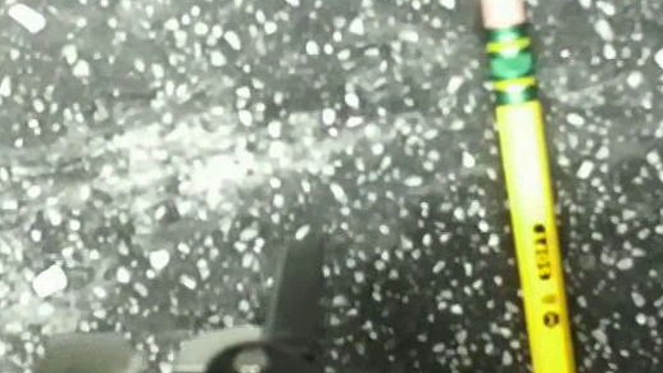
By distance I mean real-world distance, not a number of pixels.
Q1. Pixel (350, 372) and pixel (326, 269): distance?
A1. 0.057 m

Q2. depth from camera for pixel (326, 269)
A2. 0.175 m

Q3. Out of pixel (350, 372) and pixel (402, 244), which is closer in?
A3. pixel (350, 372)

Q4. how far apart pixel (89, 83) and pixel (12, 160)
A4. 0.020 m

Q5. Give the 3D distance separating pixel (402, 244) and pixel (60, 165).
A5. 0.064 m

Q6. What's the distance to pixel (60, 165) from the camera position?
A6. 0.175 m

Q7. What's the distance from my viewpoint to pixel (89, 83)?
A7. 0.171 m

